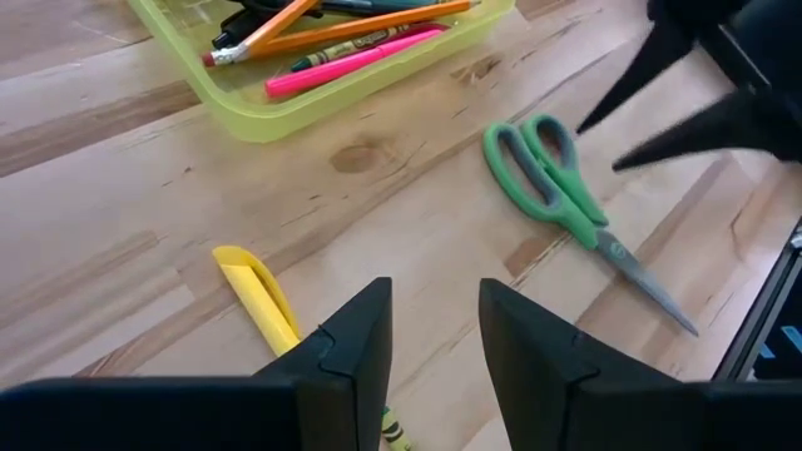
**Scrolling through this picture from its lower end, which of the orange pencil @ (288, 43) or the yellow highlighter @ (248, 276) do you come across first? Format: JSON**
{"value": "the yellow highlighter"}

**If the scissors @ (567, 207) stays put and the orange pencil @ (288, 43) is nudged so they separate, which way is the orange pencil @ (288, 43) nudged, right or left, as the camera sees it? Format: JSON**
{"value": "left"}

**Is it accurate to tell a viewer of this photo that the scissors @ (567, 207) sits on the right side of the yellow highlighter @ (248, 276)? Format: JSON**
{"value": "yes"}

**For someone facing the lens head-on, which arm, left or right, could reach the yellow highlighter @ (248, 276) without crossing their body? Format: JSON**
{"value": "right"}

